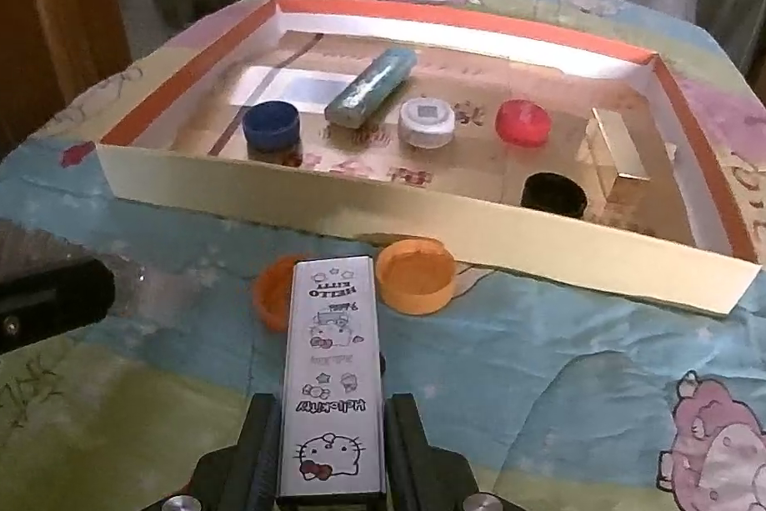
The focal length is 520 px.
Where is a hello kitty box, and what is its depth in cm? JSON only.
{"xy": [334, 381], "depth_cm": 12.6}
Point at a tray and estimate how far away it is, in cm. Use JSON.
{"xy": [430, 210], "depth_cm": 18.9}
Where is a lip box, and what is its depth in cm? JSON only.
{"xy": [22, 247], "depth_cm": 13.7}
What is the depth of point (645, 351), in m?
0.169
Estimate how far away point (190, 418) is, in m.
0.161
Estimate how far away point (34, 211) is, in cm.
23.6
